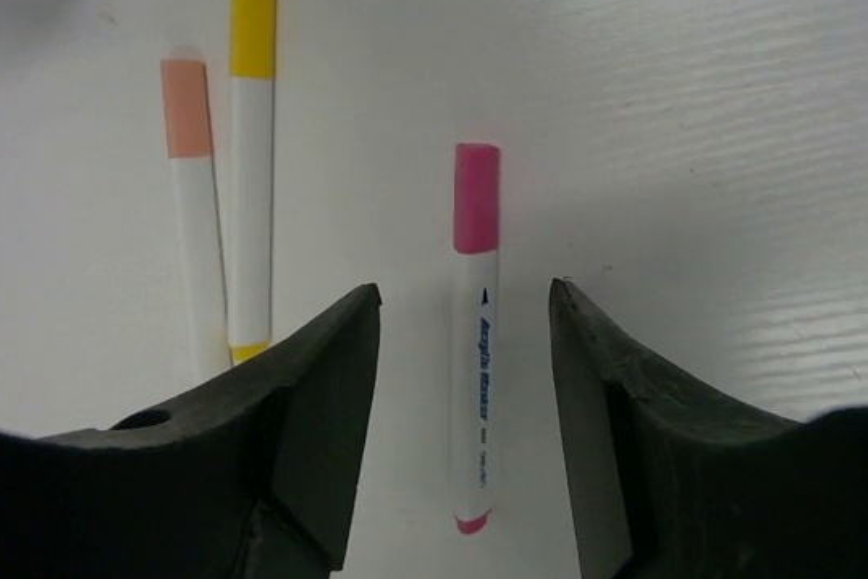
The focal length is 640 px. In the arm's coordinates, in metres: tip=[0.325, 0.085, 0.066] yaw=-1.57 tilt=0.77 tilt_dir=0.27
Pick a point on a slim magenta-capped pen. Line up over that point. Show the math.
Slim magenta-capped pen: pixel (474, 356)
Going straight down, the gripper lands at: (502, 262)
Gap right in the image: about -0.010 m
Gap up in the image: about -0.030 m
Image right, in the arm's axes = (cos(yaw), sin(yaw)) = (cos(-1.57), sin(-1.57)) = (0.001, -1.000)
Image up, in the arm's axes = (-sin(yaw), cos(yaw)) = (1.000, 0.001)
Move = gap right * image right + gap up * image up = -0.010 * (0.001, -1.000) + (-0.030) * (1.000, 0.001) = (-0.030, 0.010) m
New position = tip + move = (0.325, 0.085) + (-0.030, 0.010) = (0.295, 0.095) m
Length of the move = sqrt((-0.030)^2 + 0.010^2) = 0.032 m
Already lined up (within 0.02 m)? 0.032 >= 0.02, so no
